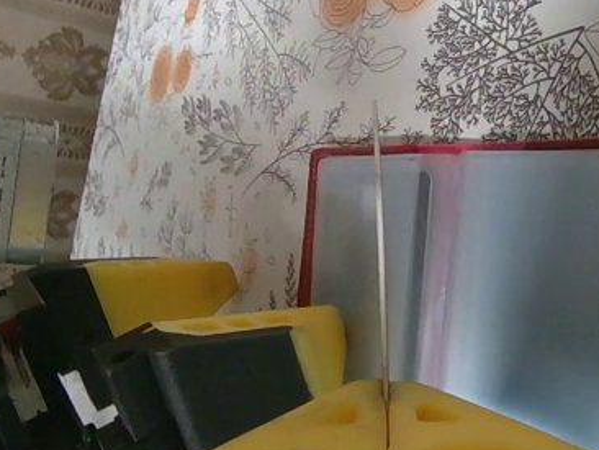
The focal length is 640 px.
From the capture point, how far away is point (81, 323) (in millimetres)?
271

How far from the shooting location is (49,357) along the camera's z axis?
0.725 feet

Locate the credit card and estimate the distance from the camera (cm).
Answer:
[405, 220], 19.7 cm

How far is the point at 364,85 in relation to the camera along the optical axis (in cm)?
23.3

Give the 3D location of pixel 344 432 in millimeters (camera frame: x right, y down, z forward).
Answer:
(5, 24, 77)

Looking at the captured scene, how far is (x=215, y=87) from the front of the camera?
13.91 inches

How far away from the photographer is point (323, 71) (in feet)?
0.848

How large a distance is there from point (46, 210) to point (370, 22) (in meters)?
0.128

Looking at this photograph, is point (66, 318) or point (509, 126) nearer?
point (509, 126)

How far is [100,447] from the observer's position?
0.175 metres

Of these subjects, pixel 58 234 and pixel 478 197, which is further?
pixel 58 234

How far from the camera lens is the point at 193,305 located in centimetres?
29.2

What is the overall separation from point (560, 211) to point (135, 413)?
0.115m

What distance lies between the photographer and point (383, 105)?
0.726 ft

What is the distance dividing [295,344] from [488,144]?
3.06 inches

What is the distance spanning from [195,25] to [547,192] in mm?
288

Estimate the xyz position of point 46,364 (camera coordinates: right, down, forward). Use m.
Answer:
(-0.080, 0.044, 0.220)

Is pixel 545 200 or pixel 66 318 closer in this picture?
pixel 545 200
